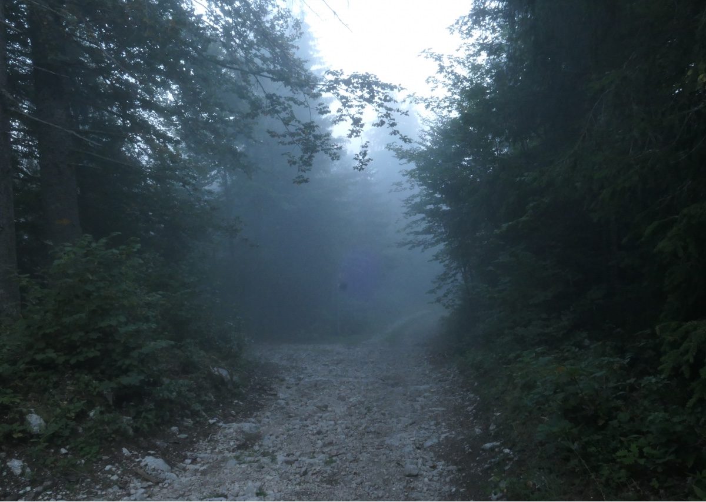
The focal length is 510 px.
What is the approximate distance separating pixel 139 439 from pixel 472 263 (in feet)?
40.4

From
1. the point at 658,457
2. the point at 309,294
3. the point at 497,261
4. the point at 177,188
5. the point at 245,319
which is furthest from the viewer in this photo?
the point at 309,294

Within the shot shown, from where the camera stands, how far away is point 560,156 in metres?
8.15

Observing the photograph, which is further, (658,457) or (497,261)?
(497,261)

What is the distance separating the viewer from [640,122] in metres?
6.23

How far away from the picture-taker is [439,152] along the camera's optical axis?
54.2 ft

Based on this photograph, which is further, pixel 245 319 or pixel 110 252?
pixel 245 319

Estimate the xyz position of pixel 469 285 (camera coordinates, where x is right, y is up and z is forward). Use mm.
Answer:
(4013, -1199, 17484)

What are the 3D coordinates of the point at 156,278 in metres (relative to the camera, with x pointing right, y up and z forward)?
(-4.37, -0.61, 11.24)

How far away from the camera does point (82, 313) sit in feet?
22.7

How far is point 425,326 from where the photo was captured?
27.1m

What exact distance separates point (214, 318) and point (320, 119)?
17.3 meters

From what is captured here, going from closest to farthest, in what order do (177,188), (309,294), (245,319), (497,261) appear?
(497,261) → (177,188) → (245,319) → (309,294)

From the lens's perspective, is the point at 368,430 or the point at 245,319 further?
the point at 245,319

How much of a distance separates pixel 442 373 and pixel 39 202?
10.3 meters

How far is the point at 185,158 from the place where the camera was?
1510 cm

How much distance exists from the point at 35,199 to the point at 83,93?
2.69m

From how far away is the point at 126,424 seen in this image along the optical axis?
6.60 metres

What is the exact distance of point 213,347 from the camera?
12.1 metres

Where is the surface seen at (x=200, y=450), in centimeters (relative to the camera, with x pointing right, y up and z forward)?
(-211, -275, 698)

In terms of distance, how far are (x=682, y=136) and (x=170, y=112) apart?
34.0 ft

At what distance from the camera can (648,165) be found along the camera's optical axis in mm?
5852

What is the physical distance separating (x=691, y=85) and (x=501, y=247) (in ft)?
26.8
